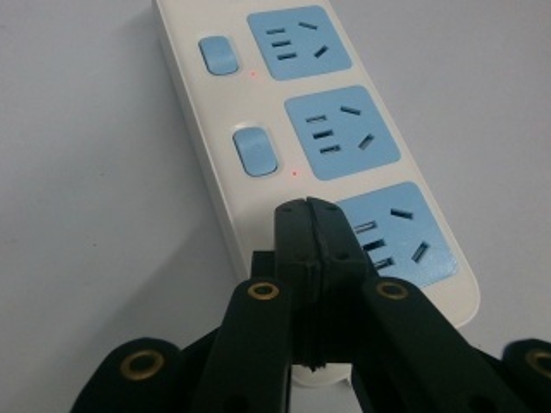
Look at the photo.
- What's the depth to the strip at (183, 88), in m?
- 0.137 m
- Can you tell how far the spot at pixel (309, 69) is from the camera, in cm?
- 14.3 cm
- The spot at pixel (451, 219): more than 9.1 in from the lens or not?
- No
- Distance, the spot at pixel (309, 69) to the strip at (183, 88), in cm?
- 4.8 cm
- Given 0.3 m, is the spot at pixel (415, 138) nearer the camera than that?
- Yes
